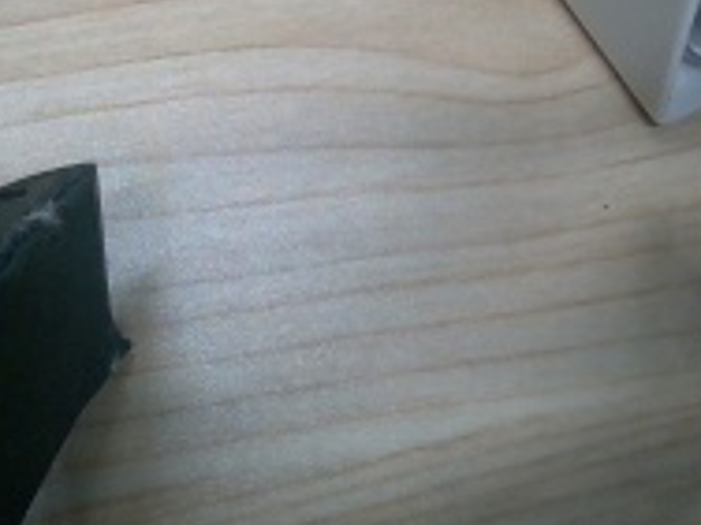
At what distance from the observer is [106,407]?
106 mm

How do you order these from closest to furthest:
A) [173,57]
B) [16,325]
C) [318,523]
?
[16,325] < [318,523] < [173,57]

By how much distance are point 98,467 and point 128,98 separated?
0.054m

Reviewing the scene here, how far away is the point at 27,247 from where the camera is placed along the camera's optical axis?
74 mm

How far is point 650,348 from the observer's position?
0.355 feet

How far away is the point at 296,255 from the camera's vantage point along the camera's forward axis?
0.113 metres

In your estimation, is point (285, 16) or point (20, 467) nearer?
point (20, 467)

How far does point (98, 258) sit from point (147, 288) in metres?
0.023

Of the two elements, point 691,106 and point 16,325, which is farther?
point 691,106

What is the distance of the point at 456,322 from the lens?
0.360 feet

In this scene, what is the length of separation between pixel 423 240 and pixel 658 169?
1.44 inches

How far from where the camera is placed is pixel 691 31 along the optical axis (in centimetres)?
11.5

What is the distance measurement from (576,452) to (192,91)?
7.5cm

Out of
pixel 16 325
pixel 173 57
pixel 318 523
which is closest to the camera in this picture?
pixel 16 325

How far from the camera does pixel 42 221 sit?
0.255 ft

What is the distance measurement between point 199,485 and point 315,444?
0.015m

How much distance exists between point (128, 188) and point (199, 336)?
2.5 cm

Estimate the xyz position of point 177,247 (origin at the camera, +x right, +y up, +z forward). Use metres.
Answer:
(-0.024, 0.002, 0.114)

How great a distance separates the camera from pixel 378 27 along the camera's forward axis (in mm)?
127

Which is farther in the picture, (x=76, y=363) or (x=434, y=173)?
(x=434, y=173)

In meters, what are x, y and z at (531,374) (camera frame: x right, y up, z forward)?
(0.024, -0.014, 0.107)

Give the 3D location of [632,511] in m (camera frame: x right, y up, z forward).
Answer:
(0.034, -0.030, 0.101)

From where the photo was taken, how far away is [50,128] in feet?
0.396
